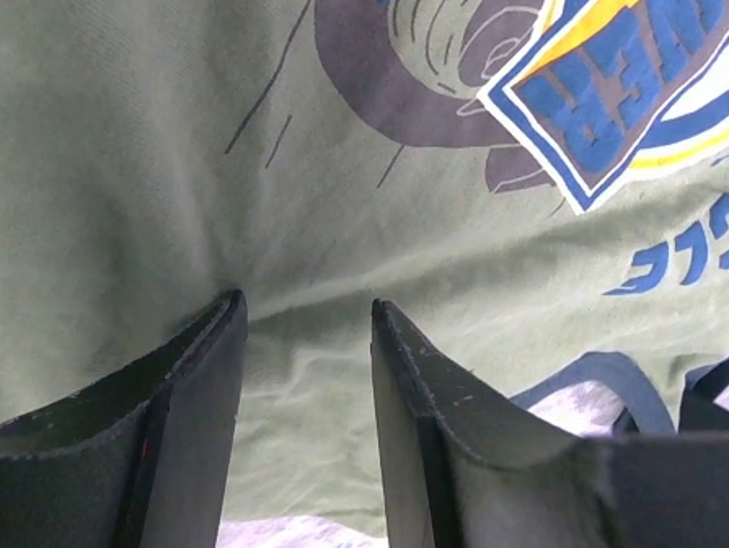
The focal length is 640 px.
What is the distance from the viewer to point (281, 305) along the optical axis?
0.512ft

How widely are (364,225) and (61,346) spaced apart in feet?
0.23

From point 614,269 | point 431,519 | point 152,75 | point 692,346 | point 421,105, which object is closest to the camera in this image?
point 431,519

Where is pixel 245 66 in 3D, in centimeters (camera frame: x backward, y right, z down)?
(-11.1, -2.1, -3.7)

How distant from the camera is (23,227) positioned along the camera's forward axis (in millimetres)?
108

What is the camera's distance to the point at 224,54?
10.8 centimetres

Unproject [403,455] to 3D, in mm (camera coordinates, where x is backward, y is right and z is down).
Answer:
(-87, 5, 24)

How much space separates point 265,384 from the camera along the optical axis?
17.0cm

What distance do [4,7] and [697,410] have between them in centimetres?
36.8

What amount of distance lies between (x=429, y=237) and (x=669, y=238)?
0.11 m

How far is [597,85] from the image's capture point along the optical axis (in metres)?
0.16

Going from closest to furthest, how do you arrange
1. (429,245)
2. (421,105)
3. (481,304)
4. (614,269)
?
(421,105) → (429,245) → (481,304) → (614,269)

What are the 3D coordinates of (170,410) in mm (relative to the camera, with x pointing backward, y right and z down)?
(-85, -26, 18)

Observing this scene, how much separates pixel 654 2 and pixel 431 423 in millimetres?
126

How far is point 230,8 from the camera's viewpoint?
103 millimetres

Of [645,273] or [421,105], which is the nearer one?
[421,105]

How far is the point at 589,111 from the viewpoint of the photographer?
164mm

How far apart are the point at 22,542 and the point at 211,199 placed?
0.08 m

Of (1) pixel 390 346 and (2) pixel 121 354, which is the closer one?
(1) pixel 390 346

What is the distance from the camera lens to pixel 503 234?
180 mm

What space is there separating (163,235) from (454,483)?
8.9cm

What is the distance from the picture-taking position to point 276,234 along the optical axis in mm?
139
